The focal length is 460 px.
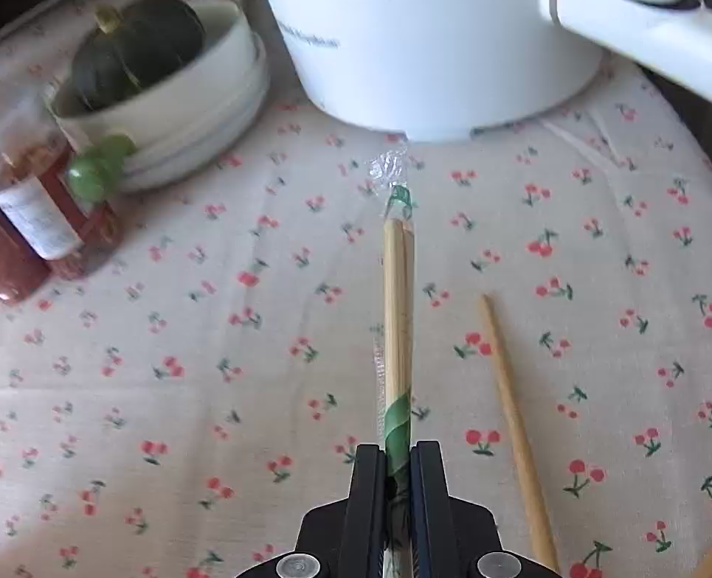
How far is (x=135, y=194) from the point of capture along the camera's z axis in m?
0.368

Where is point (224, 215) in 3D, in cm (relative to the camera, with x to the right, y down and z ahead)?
(-8.1, -4.5, 32.8)

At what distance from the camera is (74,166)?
0.281 meters

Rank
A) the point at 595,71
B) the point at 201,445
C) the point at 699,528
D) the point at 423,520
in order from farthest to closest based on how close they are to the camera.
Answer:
the point at 595,71 → the point at 201,445 → the point at 699,528 → the point at 423,520

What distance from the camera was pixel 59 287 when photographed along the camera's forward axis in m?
0.327

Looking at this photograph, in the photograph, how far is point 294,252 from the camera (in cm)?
29.4

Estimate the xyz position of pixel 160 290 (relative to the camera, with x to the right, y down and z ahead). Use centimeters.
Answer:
(-11.4, 0.0, 30.3)

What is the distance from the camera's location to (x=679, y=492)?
0.170 metres

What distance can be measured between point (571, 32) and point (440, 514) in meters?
0.272

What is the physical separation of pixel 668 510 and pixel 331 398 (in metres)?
0.148

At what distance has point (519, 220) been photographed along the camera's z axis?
0.273 meters

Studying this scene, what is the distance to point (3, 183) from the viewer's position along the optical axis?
263mm

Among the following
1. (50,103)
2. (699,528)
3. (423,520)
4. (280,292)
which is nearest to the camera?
(423,520)

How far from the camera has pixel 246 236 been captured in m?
0.312

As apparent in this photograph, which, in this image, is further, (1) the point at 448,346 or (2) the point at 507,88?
(2) the point at 507,88

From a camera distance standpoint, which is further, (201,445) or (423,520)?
(201,445)

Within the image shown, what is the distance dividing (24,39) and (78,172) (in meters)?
0.297

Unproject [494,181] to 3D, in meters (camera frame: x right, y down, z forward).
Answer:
(0.077, -0.060, 0.293)

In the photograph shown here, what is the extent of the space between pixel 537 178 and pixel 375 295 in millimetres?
114

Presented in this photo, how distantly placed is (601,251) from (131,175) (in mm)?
283

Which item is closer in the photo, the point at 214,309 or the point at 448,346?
the point at 448,346

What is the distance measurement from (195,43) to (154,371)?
8.77 inches

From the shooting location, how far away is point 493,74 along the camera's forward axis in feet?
0.912
